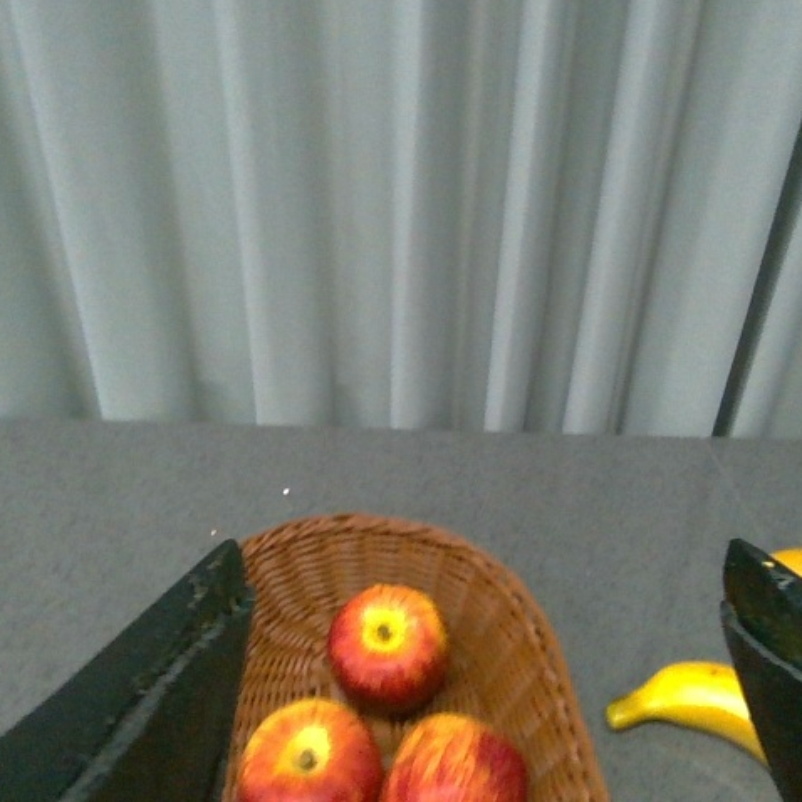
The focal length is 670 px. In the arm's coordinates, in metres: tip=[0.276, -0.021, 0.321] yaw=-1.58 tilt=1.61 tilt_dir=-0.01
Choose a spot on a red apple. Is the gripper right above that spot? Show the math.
Red apple: pixel (450, 759)
Where the gripper would land: below the image
Offset right in the image ≈ 0.018 m
Offset up in the image ≈ 0.114 m
Image right, in the arm's axes = (cos(yaw), sin(yaw)) = (cos(-1.58), sin(-1.58)) = (-0.009, -1.000)
Image up, in the arm's axes = (-sin(yaw), cos(yaw)) = (1.000, -0.009)
Move = offset right × image right + offset up × image up = 0.018 × (-0.009, -1.000) + 0.114 × (1.000, -0.009) = (0.114, -0.019) m
Goal = tip + move = (0.276, -0.021) + (0.114, -0.019) = (0.390, -0.040) m
Distance to move = √(0.114² + (-0.019)²) = 0.116 m
Lined up (within 0.02 m)? 0.116 ≥ 0.02, so no
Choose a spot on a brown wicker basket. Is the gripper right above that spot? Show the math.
Brown wicker basket: pixel (307, 566)
Where the gripper would land: below the image
Offset right in the image ≈ -0.070 m
Offset up in the image ≈ 0.274 m
Image right, in the arm's axes = (cos(yaw), sin(yaw)) = (cos(-1.58), sin(-1.58)) = (-0.009, -1.000)
Image up, in the arm's axes = (-sin(yaw), cos(yaw)) = (1.000, -0.009)
Move = offset right × image right + offset up × image up = -0.070 × (-0.009, -1.000) + 0.274 × (1.000, -0.009) = (0.275, 0.068) m
Goal = tip + move = (0.276, -0.021) + (0.275, 0.068) = (0.551, 0.047) m
Distance to move = √(0.275² + 0.068²) = 0.283 m
Lined up (within 0.02 m)? 0.283 ≥ 0.02, so no
